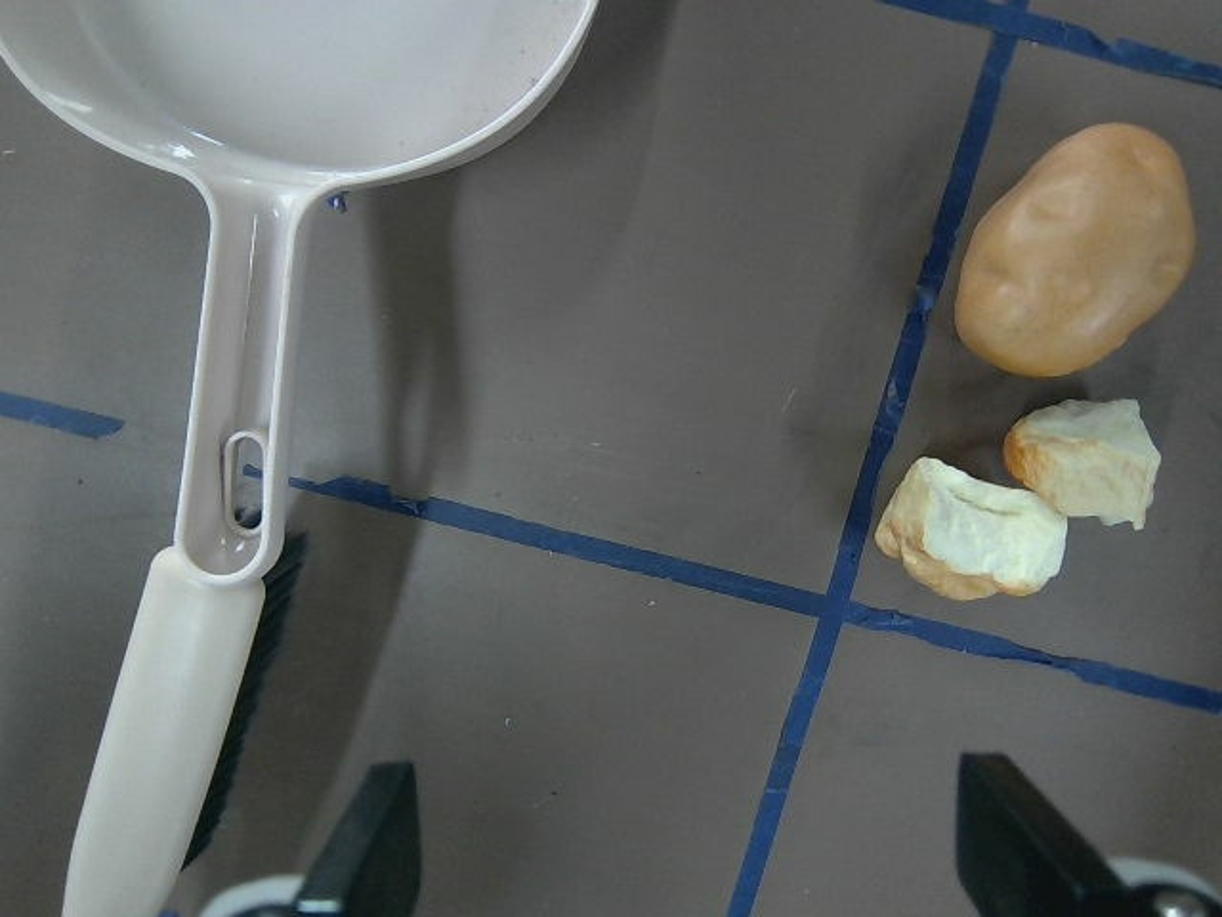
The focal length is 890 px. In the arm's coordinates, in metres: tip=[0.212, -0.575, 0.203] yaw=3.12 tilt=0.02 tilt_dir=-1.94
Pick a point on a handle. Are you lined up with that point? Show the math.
Handle: pixel (193, 631)
Spot straight below the gripper: (644, 558)
Offset right in the picture ≈ -0.159 m
Offset up in the picture ≈ -0.009 m
Picture right, in the arm's axes = (cos(yaw), sin(yaw)) = (cos(3.12), sin(3.12)) = (-1.000, 0.022)
Picture up, in the arm's axes = (-sin(yaw), cos(yaw)) = (-0.022, -1.000)
Move = offset right × picture right + offset up × picture up = -0.159 × (-1.000, 0.022) + (-0.009) × (-0.022, -1.000) = (0.159, 0.006) m
Target = tip + move = (0.212, -0.575) + (0.159, 0.006) = (0.371, -0.569) m
Length of the move = √(0.159² + 0.006²) = 0.159 m
Lined up (within 0.02 m)? 0.159 ≥ 0.02, so no
